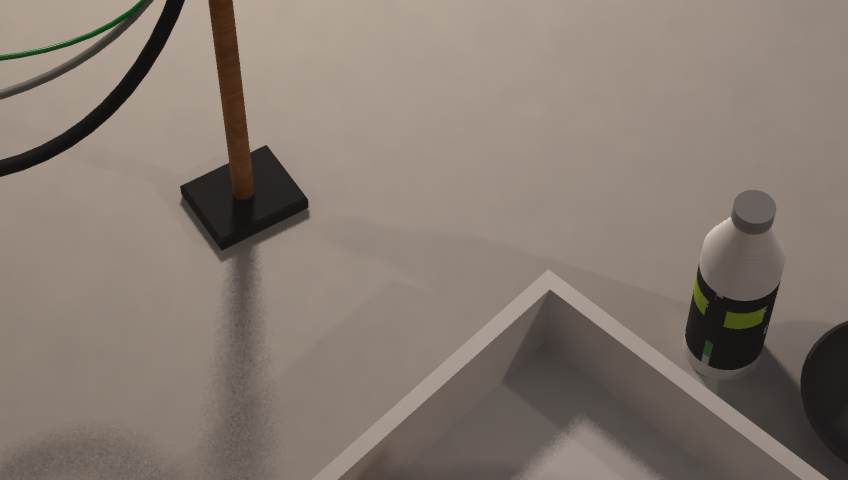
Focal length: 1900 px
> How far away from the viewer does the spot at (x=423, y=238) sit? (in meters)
Roughly 1.54 m.
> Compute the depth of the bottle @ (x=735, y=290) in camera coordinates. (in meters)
Roughly 1.37 m.
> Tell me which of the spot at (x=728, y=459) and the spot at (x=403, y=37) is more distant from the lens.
The spot at (x=403, y=37).
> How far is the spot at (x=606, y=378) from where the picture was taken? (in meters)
Roughly 1.44 m.
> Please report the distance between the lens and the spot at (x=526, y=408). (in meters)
Roughly 1.45 m.
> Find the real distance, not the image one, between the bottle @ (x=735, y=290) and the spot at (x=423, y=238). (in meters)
Roughly 0.29 m.
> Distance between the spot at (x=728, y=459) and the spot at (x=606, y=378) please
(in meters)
Roughly 0.12 m.
